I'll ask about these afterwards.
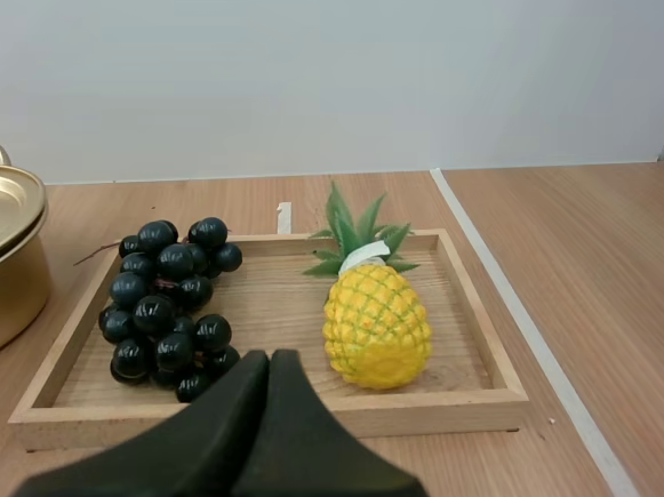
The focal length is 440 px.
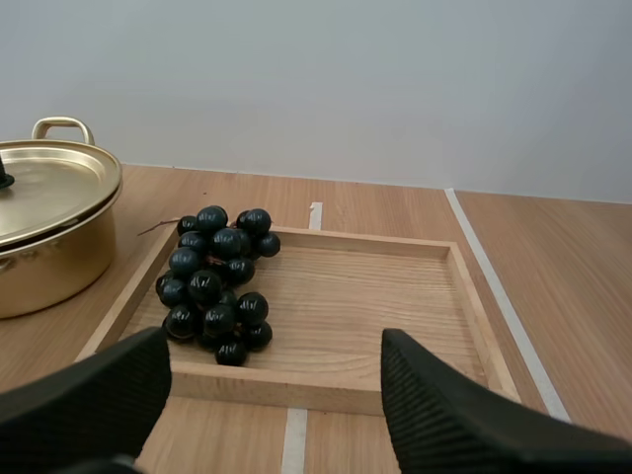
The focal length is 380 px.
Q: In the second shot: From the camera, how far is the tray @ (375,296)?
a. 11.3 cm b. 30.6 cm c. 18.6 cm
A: b. 30.6 cm
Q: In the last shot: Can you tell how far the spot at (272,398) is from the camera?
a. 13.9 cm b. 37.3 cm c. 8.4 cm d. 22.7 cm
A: d. 22.7 cm
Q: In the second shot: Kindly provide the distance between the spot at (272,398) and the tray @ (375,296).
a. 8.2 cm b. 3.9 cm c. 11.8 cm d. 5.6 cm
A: c. 11.8 cm
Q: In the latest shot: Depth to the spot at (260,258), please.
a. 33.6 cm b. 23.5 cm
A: a. 33.6 cm
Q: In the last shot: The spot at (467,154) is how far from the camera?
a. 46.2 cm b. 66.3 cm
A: a. 46.2 cm
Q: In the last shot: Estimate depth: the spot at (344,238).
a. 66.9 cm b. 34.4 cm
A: b. 34.4 cm
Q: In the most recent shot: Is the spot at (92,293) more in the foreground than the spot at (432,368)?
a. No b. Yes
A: a. No
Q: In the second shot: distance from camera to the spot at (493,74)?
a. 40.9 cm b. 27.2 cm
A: a. 40.9 cm
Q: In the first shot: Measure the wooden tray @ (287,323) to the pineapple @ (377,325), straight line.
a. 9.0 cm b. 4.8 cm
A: a. 9.0 cm
